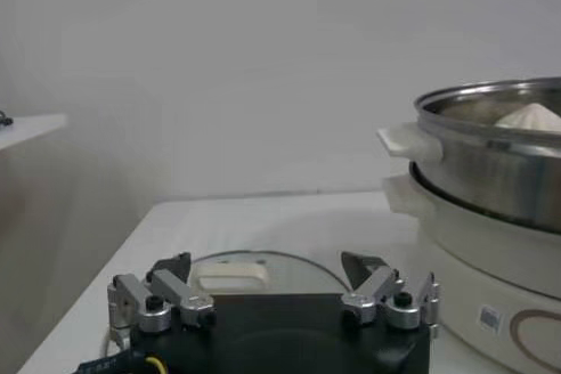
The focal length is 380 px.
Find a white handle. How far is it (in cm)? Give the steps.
Location: (409, 143)
Endpoints: (382, 142), (440, 142)
Apparent size = 440 - 382 = 58 px
Real size ≈ 5.2 cm
Depth = focal length · real size / apparent size = 380 · 5.2 / 58 = 34.1 cm
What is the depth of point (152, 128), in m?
0.748
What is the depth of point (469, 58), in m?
0.640
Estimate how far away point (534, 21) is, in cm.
61.1
